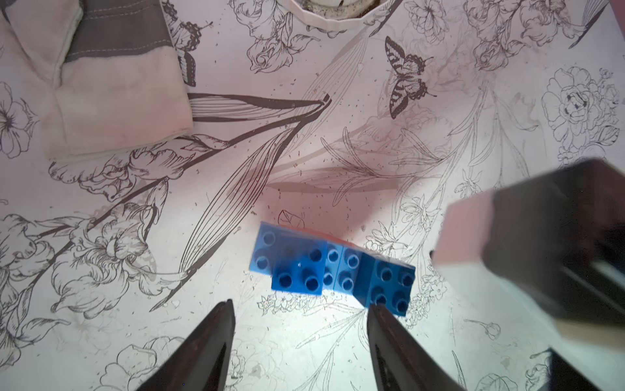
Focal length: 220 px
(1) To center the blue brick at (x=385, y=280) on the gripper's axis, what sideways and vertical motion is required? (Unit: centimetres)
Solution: Move 5.5 centimetres to the right and 2.7 centimetres down.
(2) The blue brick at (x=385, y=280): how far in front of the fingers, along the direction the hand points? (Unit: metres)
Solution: 0.043 metres ahead.
